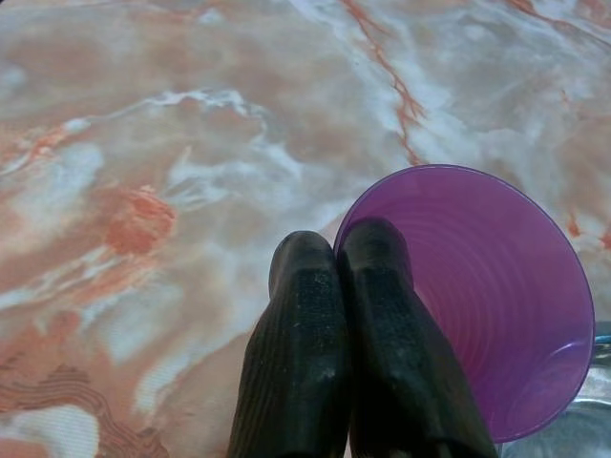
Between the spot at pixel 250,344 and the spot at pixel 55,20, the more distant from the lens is the spot at pixel 55,20.
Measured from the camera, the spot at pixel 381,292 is 6.8 centimeters away.
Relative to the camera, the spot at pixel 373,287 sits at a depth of 7.0 centimeters.
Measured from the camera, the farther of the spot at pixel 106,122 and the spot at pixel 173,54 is the spot at pixel 173,54.
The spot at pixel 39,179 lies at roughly 20.9 centimeters from the camera.
